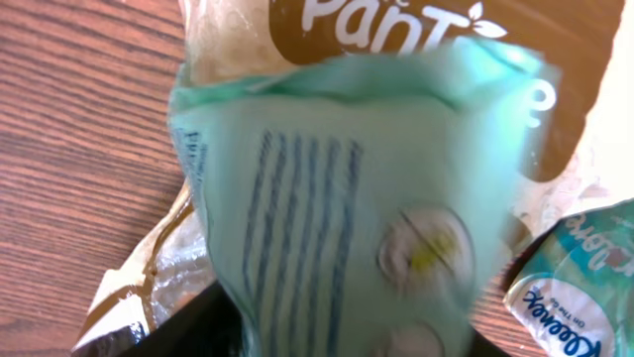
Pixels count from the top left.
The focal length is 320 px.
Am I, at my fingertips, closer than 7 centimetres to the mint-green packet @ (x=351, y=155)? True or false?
true
